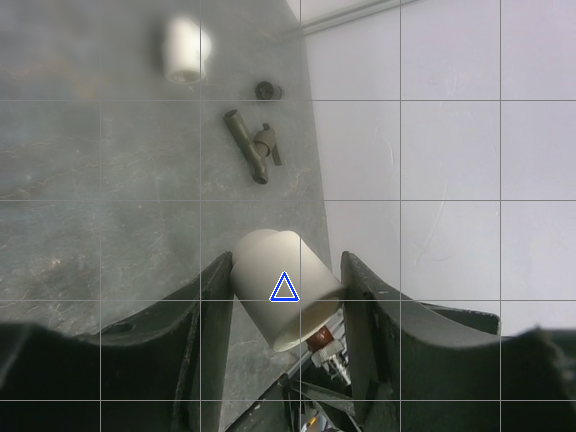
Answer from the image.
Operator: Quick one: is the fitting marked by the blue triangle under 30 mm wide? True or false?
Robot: false
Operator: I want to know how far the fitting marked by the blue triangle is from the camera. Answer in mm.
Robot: Somewhere near 122 mm.
